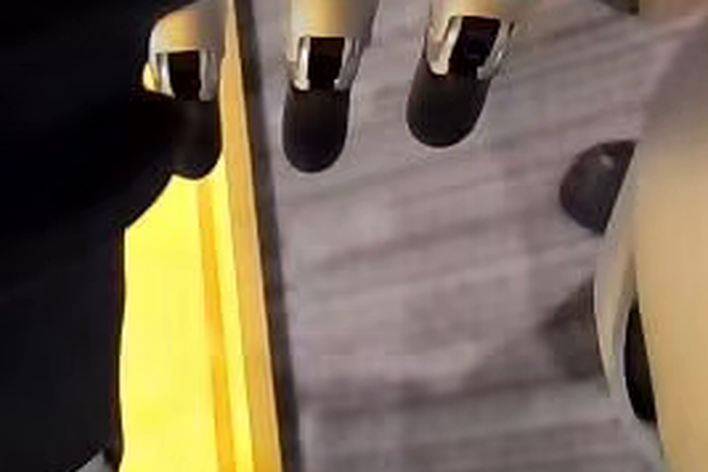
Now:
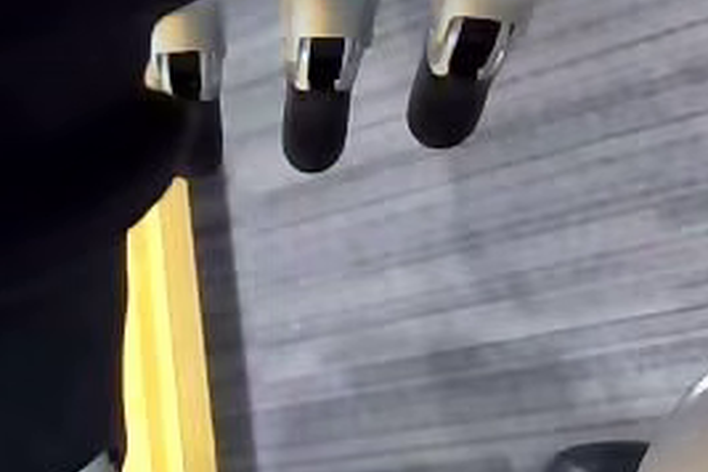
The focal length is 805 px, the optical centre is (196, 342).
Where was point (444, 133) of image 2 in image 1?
on the gripper
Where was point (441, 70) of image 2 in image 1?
on the gripper
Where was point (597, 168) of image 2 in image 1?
hidden
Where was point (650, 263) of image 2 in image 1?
out of view
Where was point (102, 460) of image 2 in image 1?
on the gripper
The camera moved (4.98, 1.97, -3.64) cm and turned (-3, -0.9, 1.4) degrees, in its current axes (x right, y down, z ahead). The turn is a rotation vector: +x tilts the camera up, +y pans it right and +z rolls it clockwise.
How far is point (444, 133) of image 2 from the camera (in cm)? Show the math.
Same point in image 1: it moves with the camera, so can't triangulate
Depth by eye ~ 18.8 cm
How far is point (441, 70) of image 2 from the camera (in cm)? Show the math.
Same point in image 1: it moves with the camera, so can't triangulate
Depth by eye ~ 16.7 cm
